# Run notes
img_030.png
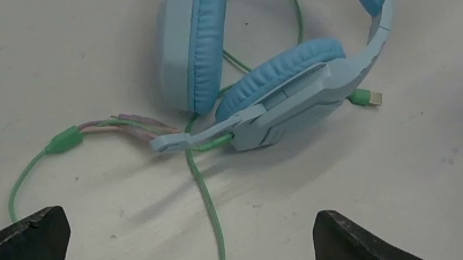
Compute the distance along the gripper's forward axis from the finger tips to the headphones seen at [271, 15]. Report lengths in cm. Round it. ~34 cm
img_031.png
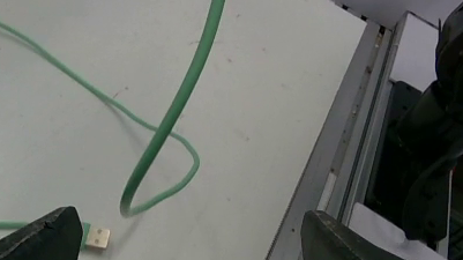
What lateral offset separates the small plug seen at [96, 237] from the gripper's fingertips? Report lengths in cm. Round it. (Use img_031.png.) 6 cm to the left
